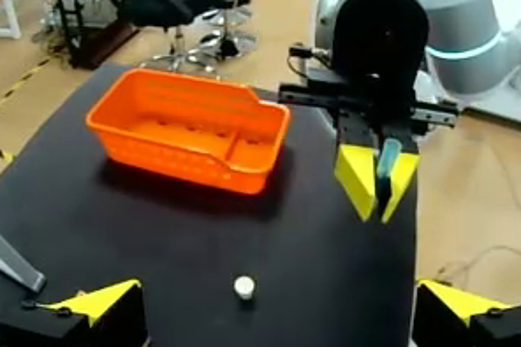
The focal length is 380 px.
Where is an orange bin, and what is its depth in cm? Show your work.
Position in the image: (182, 127)
Endpoints: (98, 104), (279, 149)
Span in pixels = sqrt((279 - 98)^2 + (149 - 104)^2) = 187 px
True span ≈ 30.8 cm
Depth = focal length * true span / span in pixels = 380 * 30.8 / 187 = 62.6 cm
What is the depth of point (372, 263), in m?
0.479
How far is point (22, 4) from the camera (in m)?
2.964
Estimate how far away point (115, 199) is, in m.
0.523
